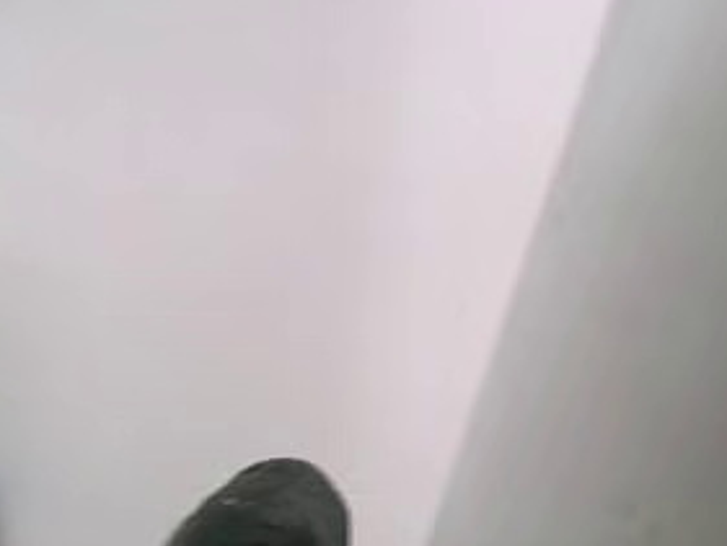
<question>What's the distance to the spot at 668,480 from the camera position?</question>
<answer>5.8cm</answer>
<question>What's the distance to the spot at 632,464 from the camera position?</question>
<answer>5.9cm</answer>
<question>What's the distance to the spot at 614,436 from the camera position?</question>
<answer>6.0cm</answer>
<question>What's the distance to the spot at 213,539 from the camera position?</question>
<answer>7.9cm</answer>
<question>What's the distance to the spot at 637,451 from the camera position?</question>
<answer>5.9cm</answer>
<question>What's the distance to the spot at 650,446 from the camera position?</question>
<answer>5.9cm</answer>
